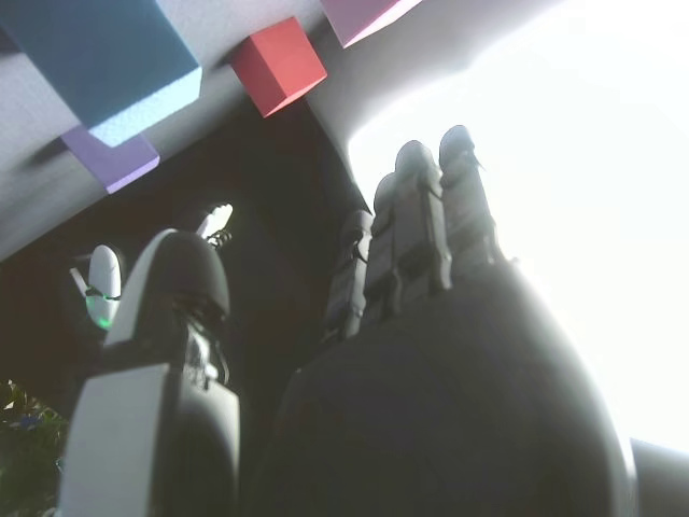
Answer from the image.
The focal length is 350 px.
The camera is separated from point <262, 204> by 80 cm.
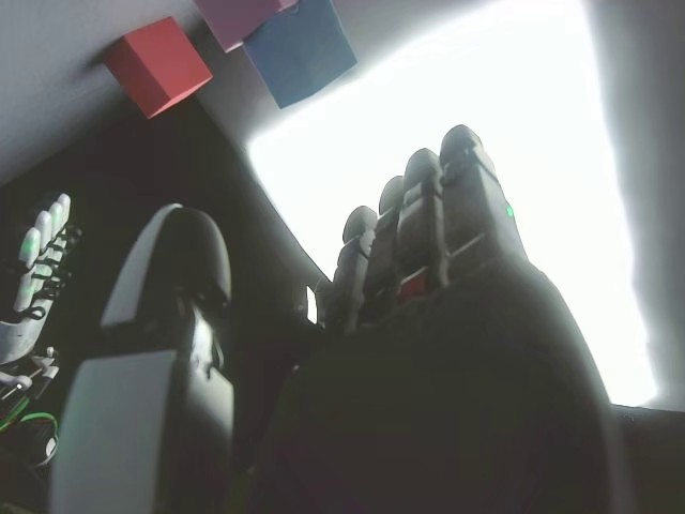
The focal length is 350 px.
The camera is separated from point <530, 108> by 41 cm.
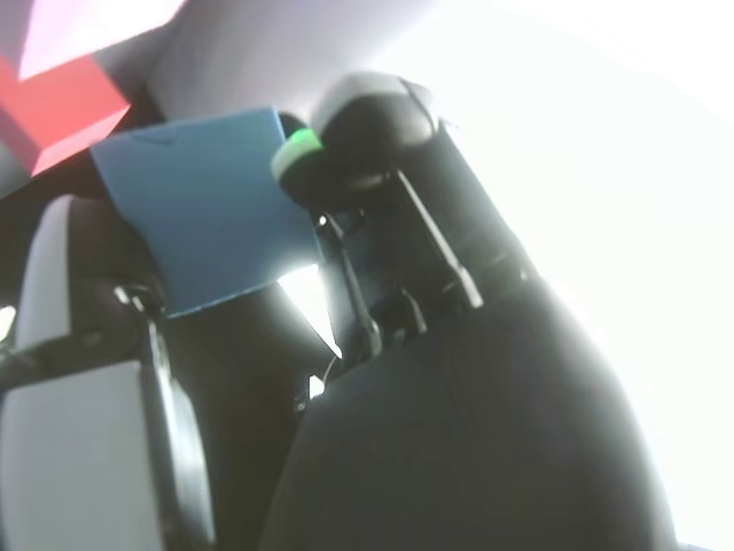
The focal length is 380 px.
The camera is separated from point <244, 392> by 66 cm.
